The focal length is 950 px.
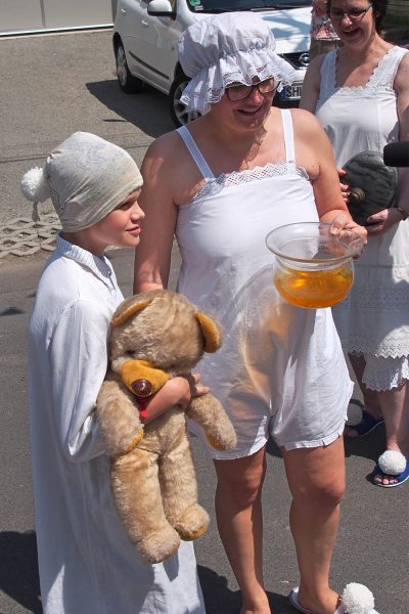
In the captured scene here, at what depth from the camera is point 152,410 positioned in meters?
2.41

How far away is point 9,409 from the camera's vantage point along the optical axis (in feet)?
16.5

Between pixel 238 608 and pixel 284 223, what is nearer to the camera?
pixel 284 223

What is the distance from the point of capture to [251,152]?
2.88 meters

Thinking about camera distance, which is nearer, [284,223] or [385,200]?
[284,223]

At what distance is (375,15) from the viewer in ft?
12.6

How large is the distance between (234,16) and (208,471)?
7.48ft

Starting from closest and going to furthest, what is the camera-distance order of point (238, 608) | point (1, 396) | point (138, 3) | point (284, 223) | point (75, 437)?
point (75, 437) < point (284, 223) < point (238, 608) < point (1, 396) < point (138, 3)

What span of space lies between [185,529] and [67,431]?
431 millimetres

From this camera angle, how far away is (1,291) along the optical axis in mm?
6691

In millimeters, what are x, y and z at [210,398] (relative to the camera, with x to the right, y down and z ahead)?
(16, 259, 2674)

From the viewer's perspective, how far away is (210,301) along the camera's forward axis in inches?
114

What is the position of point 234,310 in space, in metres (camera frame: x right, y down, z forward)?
(0.09, 0.01, 2.88)

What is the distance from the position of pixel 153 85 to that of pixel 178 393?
9239 millimetres

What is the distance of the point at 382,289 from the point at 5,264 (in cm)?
385

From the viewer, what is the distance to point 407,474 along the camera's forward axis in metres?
4.22

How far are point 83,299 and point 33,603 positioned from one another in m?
1.68

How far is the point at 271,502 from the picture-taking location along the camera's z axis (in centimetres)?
412

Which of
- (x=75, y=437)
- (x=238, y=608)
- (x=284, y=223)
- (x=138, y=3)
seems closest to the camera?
(x=75, y=437)

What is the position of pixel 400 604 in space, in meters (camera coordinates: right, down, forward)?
(0.72, 1.10, 3.50)

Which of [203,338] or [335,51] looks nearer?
[203,338]

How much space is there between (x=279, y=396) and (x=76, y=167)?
3.36 feet

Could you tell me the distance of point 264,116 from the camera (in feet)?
9.25
